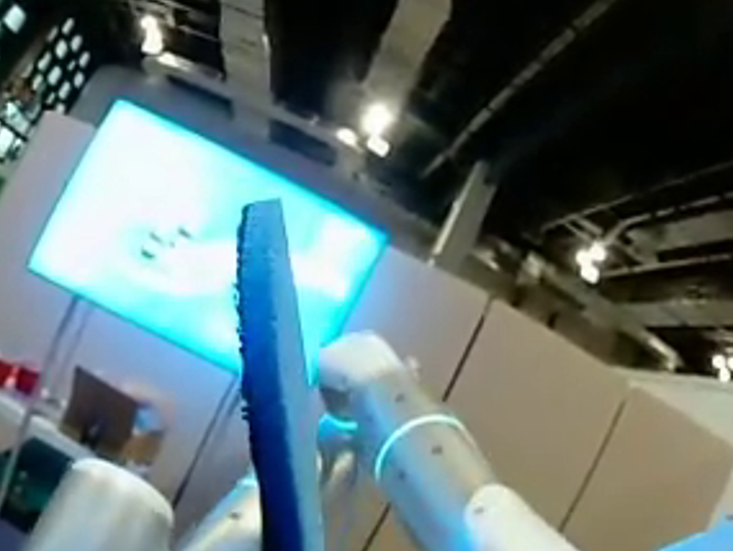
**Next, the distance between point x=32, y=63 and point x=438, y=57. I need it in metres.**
Somewhere around 5.686 metres.

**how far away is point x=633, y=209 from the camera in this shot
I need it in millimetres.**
About 6152 millimetres.

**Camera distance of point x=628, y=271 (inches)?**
About 274.2 inches.

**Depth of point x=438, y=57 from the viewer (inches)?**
Approximately 228.2 inches.

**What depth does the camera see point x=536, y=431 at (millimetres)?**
The depth is 2158 millimetres.

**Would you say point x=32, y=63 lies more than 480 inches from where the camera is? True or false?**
false

